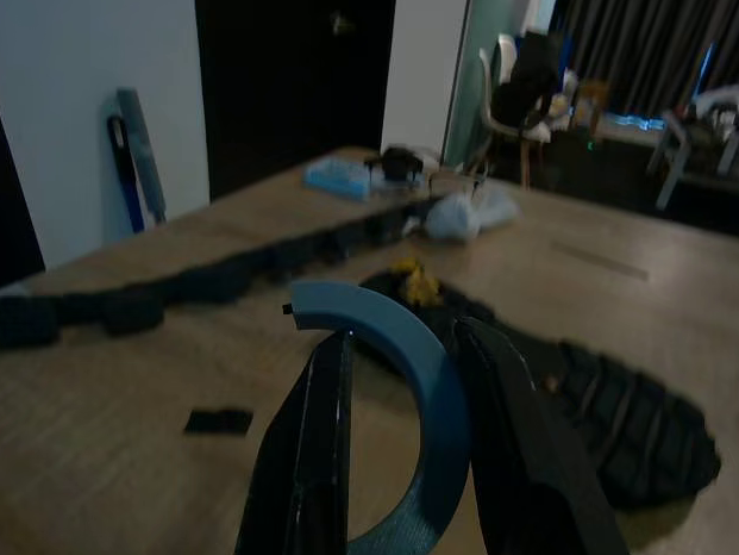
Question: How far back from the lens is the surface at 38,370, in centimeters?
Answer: Approximately 26.6 centimeters.

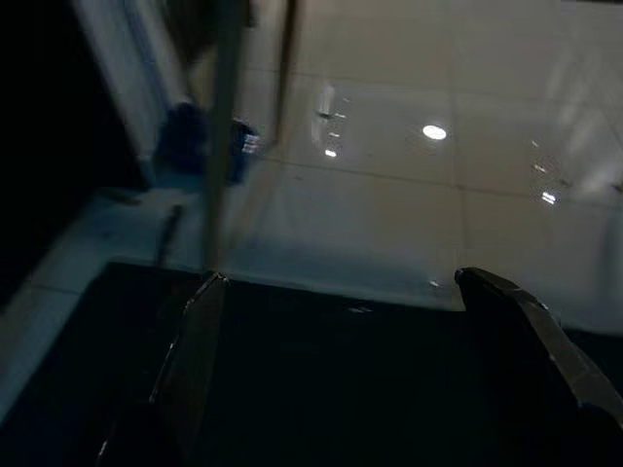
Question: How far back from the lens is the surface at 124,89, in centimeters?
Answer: Approximately 102.8 centimeters.

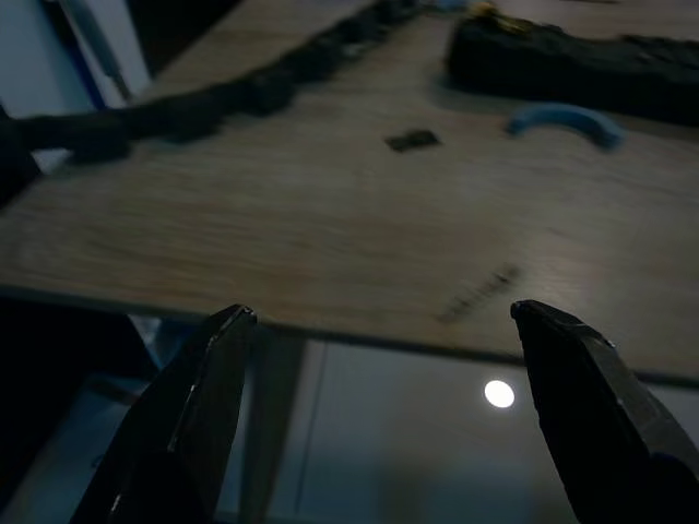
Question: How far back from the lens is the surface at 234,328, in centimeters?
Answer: Approximately 9.6 centimeters.

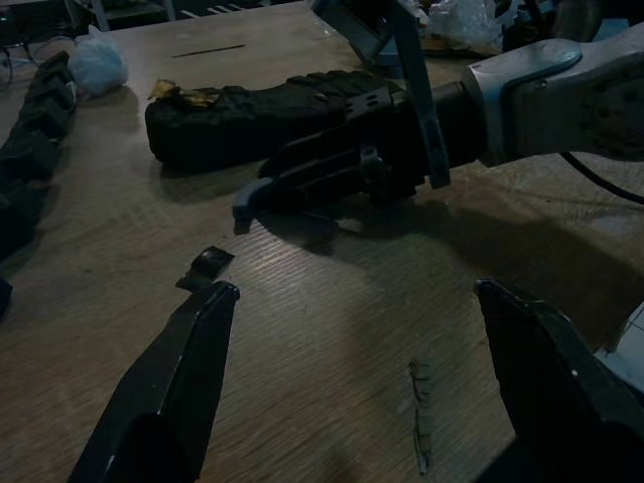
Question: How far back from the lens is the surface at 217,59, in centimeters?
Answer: Approximately 50.4 centimeters.

